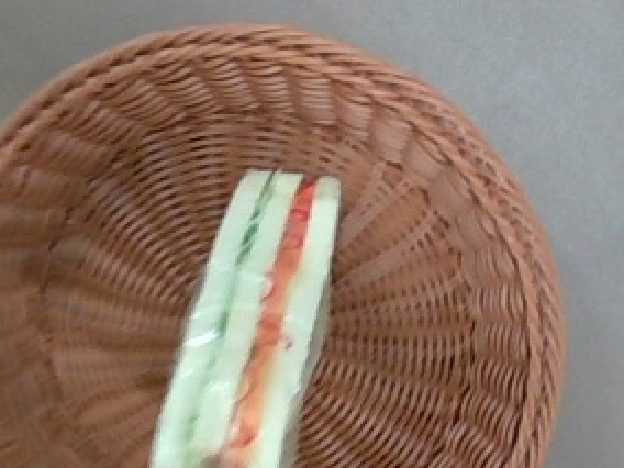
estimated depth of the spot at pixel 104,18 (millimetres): 424
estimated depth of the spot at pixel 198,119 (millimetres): 417
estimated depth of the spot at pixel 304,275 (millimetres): 358
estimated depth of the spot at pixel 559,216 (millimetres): 412
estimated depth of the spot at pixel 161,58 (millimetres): 367
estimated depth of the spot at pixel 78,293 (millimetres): 435
